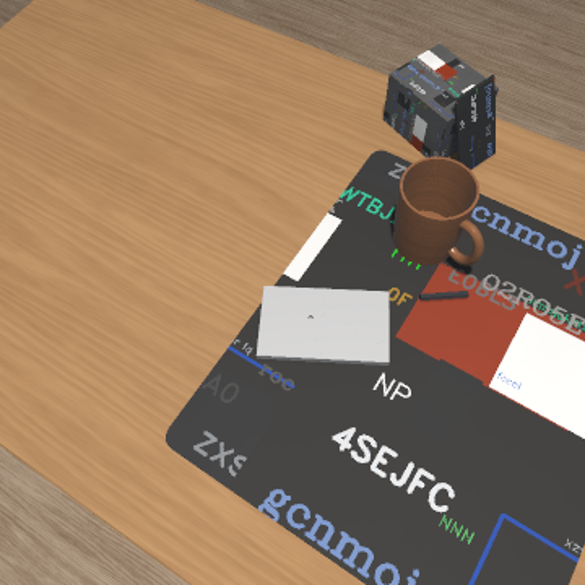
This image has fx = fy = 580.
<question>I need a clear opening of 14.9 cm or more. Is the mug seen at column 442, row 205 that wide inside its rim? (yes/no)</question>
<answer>no</answer>
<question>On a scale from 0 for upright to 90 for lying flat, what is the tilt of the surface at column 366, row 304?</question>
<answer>about 90°</answer>
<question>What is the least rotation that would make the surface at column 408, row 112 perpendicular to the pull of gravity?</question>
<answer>about 90°</answer>
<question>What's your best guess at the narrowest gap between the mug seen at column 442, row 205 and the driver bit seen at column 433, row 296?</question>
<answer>about 2.6 cm</answer>
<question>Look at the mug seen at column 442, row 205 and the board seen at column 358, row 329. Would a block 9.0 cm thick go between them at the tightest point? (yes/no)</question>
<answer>no</answer>
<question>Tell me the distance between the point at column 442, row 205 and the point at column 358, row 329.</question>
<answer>about 16.8 cm</answer>
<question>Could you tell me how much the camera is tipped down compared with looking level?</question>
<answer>about 62°</answer>
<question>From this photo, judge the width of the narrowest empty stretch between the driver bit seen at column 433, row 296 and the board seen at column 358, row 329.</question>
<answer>about 3.1 cm</answer>
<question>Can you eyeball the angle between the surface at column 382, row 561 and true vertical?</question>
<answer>about 90°</answer>
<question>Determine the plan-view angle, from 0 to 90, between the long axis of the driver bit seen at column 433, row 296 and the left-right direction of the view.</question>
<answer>about 3°</answer>
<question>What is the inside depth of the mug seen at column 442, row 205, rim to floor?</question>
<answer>about 8.2 cm</answer>
